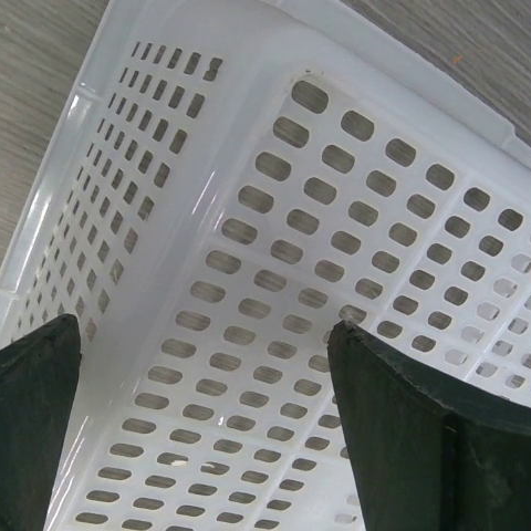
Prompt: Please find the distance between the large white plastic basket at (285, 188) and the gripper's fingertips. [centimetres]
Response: Around 5.4 centimetres to the large white plastic basket at (285, 188).

